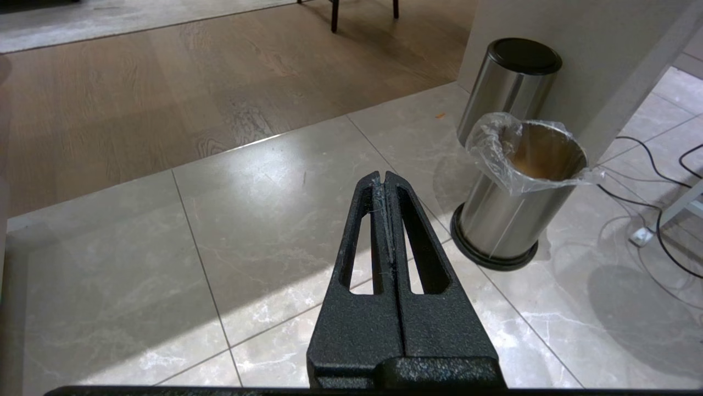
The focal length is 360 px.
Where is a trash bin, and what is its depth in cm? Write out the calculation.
Position in the image: (528, 155)
Edges: (456, 243), (562, 125)
Apparent size = √((562 - 456)² + (243 - 125)²) = 159 px
Physical size ≈ 37.8 cm
Distance from the camera = focal length × physical size / apparent size = 360 × 37.8 / 159 = 85.6 cm
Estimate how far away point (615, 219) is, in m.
1.04
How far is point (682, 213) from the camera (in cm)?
104.8
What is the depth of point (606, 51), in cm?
94.1
